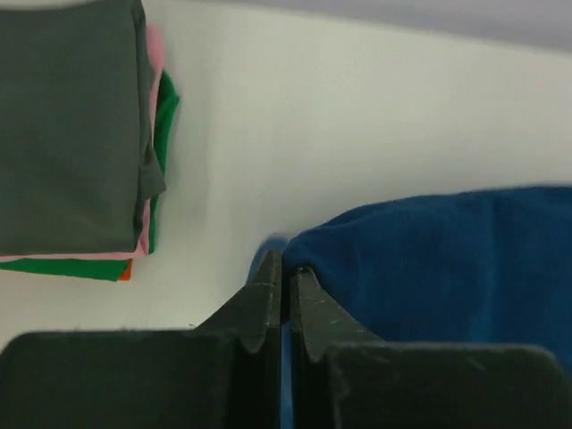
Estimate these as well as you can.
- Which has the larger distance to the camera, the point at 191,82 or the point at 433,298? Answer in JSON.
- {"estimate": "point at 191,82"}
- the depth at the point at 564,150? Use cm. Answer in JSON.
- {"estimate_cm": 42.7}
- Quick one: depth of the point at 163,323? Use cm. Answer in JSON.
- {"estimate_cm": 35.8}
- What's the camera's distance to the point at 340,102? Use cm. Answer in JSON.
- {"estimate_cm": 41.6}
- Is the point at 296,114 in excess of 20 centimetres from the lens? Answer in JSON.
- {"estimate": true}
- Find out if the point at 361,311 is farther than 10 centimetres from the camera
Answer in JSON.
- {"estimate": true}
